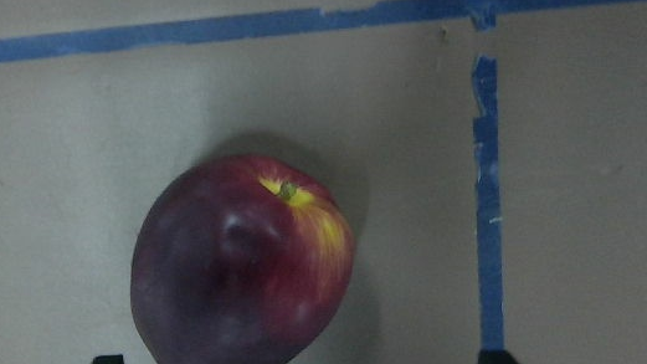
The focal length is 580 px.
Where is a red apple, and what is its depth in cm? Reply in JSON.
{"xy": [240, 287], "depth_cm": 19.0}
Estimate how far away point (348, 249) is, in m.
0.217
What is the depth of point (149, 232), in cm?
20.5
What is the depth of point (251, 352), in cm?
19.5
